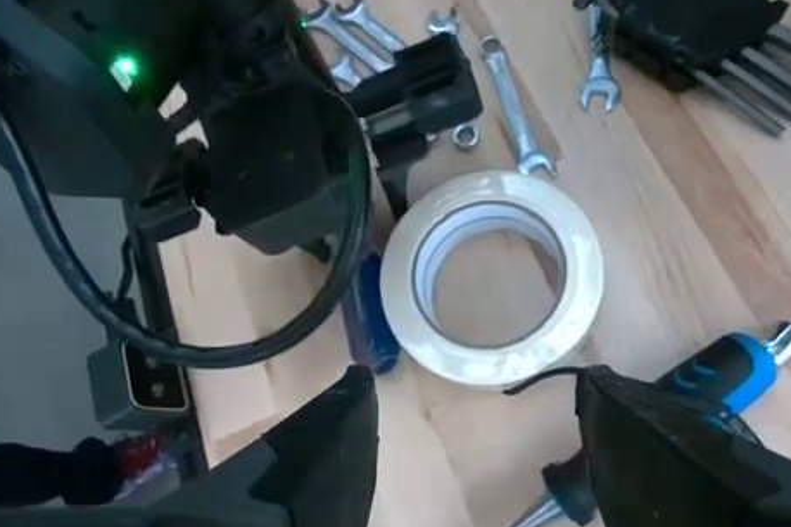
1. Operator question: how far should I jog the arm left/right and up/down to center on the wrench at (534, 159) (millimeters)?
53 mm right, then 13 mm up
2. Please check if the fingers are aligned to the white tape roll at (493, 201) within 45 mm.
yes
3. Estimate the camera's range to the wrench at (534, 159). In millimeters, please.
338 mm
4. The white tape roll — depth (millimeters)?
302 mm
